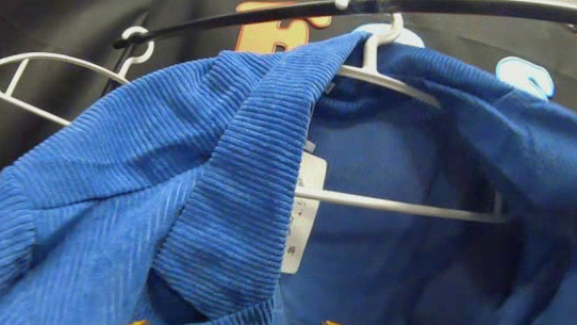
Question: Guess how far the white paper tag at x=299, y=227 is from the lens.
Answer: ~216 millimetres.

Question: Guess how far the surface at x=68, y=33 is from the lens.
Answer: ~690 millimetres.

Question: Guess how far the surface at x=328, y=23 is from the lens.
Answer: ~832 millimetres.

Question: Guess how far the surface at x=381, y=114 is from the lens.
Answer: ~229 millimetres.

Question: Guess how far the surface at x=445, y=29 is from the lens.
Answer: ~796 millimetres.

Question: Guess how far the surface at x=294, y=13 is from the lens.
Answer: ~286 millimetres.

